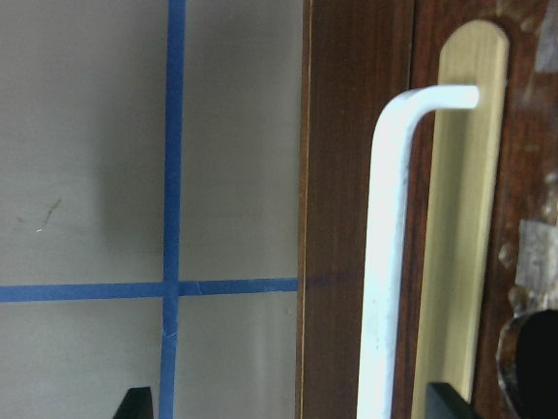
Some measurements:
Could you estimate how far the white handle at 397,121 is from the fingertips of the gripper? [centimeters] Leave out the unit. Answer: 10.1
